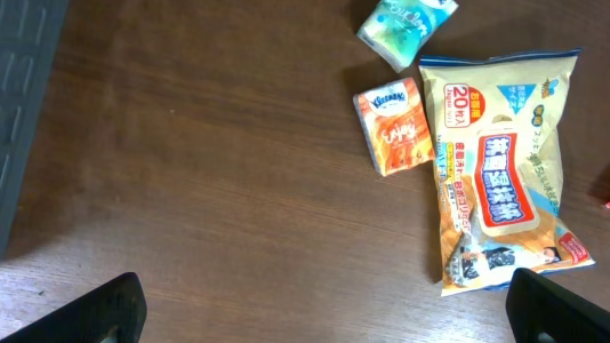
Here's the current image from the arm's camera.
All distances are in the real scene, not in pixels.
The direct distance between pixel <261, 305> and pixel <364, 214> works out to 5 inches.
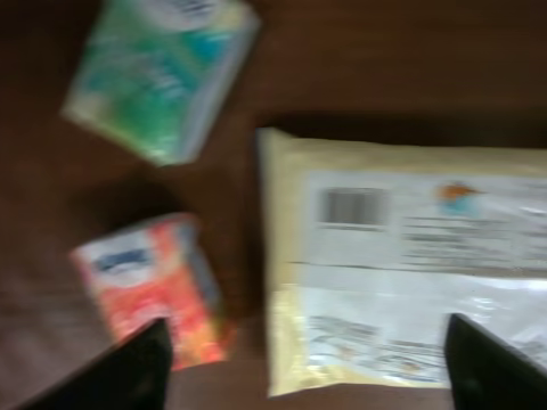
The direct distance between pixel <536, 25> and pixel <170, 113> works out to 6 inches.
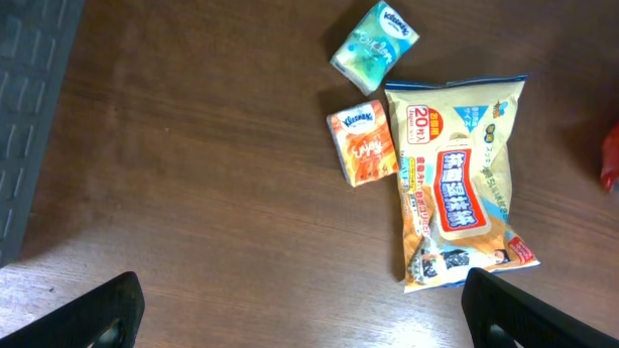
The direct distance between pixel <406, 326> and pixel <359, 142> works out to 9 inches.
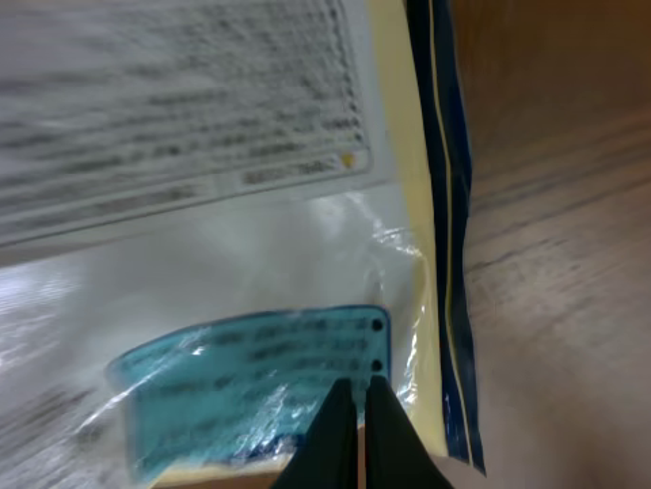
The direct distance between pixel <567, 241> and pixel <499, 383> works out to 2 inches.
